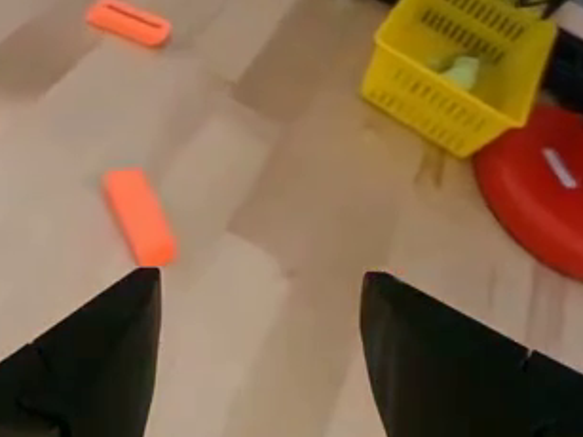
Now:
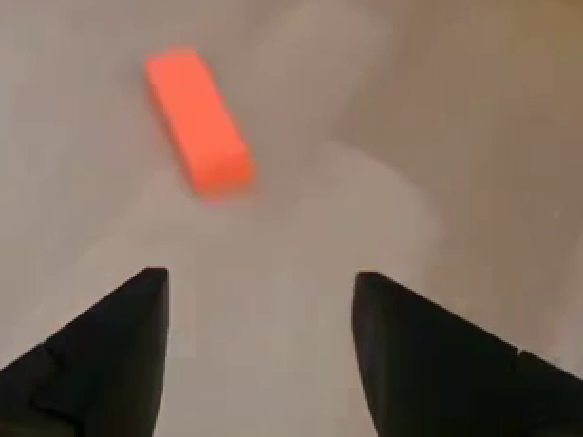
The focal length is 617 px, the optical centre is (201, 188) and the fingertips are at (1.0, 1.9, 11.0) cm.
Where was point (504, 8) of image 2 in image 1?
[338, 139]
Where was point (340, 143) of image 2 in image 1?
[233, 234]
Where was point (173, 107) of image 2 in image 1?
[125, 210]
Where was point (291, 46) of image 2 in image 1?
[200, 164]
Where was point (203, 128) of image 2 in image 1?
[145, 224]
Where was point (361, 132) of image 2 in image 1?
[247, 225]
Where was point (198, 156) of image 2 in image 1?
[142, 245]
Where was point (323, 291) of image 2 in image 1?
[220, 336]
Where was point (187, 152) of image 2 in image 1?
[134, 242]
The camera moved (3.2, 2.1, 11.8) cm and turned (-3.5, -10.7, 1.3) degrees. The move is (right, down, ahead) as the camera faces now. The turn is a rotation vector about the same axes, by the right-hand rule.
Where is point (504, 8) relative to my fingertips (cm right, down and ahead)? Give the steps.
Match in image 1: (338, 139)
Lens distortion: small
With the camera's turn undone = (338, 139) rotated by (3.5, 10.7, -1.3) degrees = (466, 92)
Disparity in y = 92 - 8 = 84 px
Pixels from centre = 92 - 188 = -96 px
Depth = (focal length * move down - pixels from centre * move ahead) / disparity = (617 * 2.1 - (-96) * 11.8) / 84 = (1295.7 - (-1132.8)) / 84 = 2428.5 / 84 = 28.9 cm
Right of the camera = (x - centre x) * depth / focal length = (504 - 201) * 28.9 / 617 = 14.2 cm
Down from the camera = (y - centre y) * depth / focal length = (8 - 188) * 28.9 / 617 = -8.4 cm
Offset = (right, down, depth) - fingertips = (14.2, -8.4, 28.9) - (1.0, 1.9, 11.0) = (13.2, -10.3, 17.9) cm
Would closing now pinch that exact spot? no
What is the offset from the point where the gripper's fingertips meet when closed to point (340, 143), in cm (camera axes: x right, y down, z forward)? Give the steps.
Match in image 1: (233, 234)
Lens distortion: small
With the camera's turn undone = (233, 234) rotated by (3.5, 10.7, -1.3) degrees = (351, 195)
Disparity in y = 195 - 143 = 52 px
Pixels from centre = 195 - 188 = 7 px
Depth = (focal length * move down - pixels from centre * move ahead) / disparity = (617 * 2.1 - 7 * 11.8) / 52 = (1295.7 - 82.6) / 52 = 1213.1 / 52 = 23.3 cm
Right of the camera = (x - centre x) * depth / focal length = (340 - 201) * 23.3 / 617 = 5.2 cm
Down from the camera = (y - centre y) * depth / focal length = (143 - 188) * 23.3 / 617 = -1.7 cm
Offset = (right, down, depth) - fingertips = (5.2, -1.7, 23.3) - (1.0, 1.9, 11.0) = (4.2, -3.6, 12.3) cm
Would closing now pinch that exact spot? no
